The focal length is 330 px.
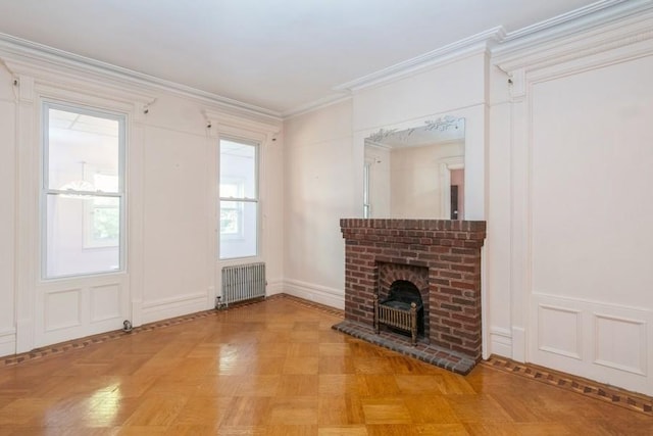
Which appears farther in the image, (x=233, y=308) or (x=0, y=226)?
(x=233, y=308)

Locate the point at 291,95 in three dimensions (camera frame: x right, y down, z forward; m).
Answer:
(-0.46, -1.61, 4.31)

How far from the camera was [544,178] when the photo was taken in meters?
2.77

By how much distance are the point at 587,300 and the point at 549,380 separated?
2.29 ft

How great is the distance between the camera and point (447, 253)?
3.03m

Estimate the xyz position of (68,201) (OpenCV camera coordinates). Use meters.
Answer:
(-2.67, -0.17, 3.39)

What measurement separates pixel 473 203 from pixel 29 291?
425 cm

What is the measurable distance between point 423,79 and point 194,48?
7.42ft

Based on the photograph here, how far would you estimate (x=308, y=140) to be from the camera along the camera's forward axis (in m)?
4.84

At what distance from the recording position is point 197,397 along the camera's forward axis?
2346mm

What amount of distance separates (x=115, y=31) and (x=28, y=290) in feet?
8.25

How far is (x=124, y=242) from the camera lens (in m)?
3.69

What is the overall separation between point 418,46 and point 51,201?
3.89 metres

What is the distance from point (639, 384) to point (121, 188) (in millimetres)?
4999

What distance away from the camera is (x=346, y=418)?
83.5 inches

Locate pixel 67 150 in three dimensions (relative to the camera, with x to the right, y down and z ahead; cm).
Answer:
(-268, -70, 338)

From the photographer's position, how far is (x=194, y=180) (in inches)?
167

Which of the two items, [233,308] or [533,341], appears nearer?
[533,341]

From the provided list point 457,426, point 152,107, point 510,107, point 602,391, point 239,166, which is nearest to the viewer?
point 457,426

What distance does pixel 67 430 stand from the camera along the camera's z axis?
199 centimetres

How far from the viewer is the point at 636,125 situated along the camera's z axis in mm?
2389

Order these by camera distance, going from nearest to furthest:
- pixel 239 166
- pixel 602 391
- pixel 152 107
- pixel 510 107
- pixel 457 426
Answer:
pixel 457 426 < pixel 602 391 < pixel 510 107 < pixel 152 107 < pixel 239 166

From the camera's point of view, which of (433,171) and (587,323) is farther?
(433,171)
